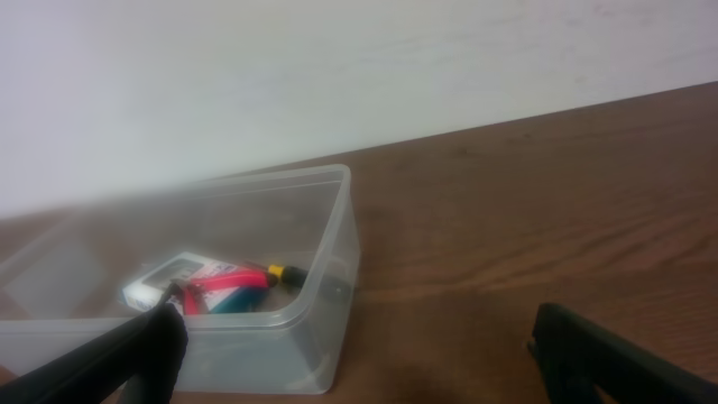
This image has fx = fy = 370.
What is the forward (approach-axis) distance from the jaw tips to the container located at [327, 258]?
5.3 inches.

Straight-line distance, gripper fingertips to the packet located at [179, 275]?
13.1 inches.

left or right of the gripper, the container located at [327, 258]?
Left.

